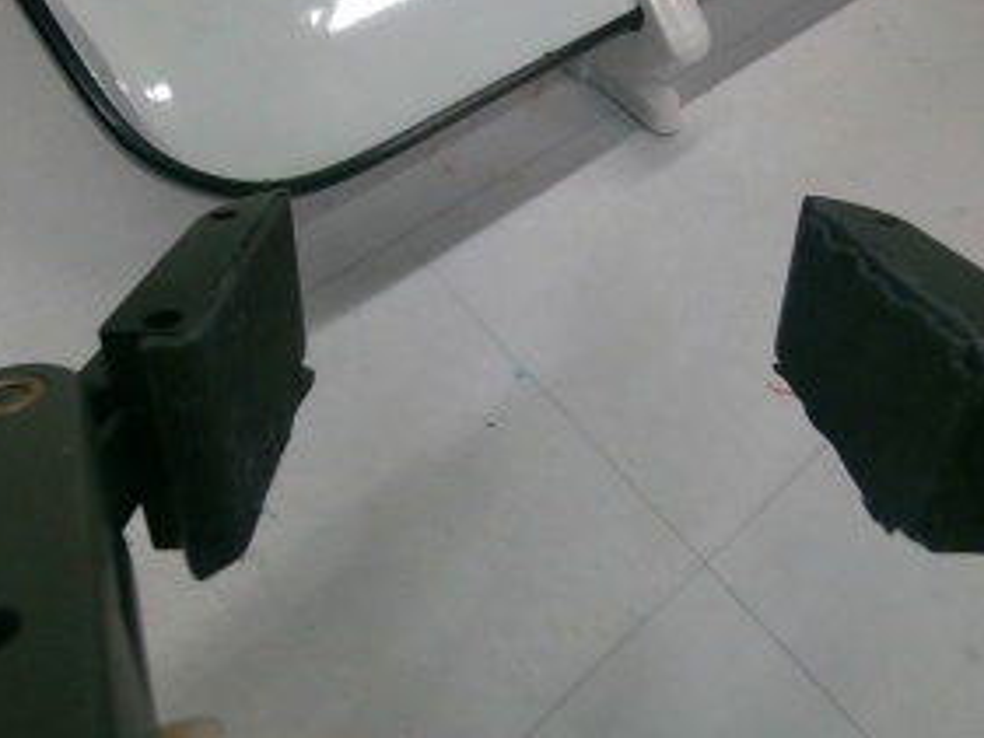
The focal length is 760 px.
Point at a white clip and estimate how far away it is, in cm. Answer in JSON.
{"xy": [639, 61], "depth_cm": 17.9}
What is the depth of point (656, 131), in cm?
19.4
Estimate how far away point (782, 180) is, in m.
0.189
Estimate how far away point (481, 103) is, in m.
0.154
